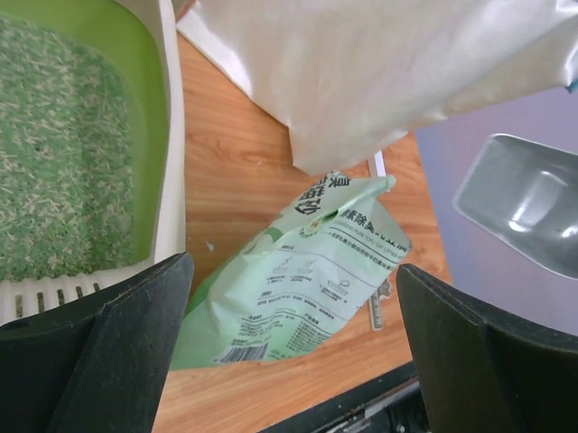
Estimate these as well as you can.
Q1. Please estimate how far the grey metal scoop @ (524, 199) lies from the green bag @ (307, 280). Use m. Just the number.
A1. 0.218

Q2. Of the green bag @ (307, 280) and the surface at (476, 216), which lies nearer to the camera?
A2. surface at (476, 216)

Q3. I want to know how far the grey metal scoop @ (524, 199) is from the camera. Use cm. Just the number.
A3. 24.8

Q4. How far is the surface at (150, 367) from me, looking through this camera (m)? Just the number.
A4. 0.110

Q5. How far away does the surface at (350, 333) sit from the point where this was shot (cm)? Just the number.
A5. 56.3

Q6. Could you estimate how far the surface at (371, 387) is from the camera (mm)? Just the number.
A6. 580

